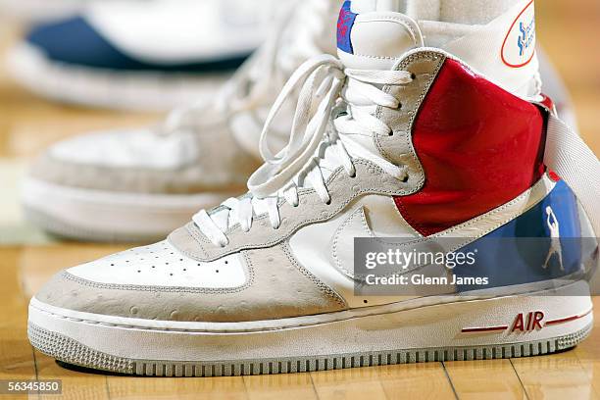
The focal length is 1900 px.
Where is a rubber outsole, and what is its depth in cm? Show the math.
Location: (287, 366)
Edge pixels: (40, 350), (589, 330)
Span in pixels = √((589 - 40)² + (350 - 330)²) = 549 px
Actual span ≈ 32.5 cm
Distance = focal length · actual span / span in pixels = 1900 · 32.5 / 549 = 112.5 cm
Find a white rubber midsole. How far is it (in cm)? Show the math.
Location: (331, 329)
Edge pixels: (29, 322), (590, 318)
Span in pixels = √((590 - 29)² + (322 - 318)²) = 561 px
Actual span ≈ 33.3 cm
Distance = focal length · actual span / span in pixels = 1900 · 33.3 / 561 = 112.8 cm
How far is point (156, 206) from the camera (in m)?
1.443
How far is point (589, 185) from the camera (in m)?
1.129
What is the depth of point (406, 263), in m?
1.120
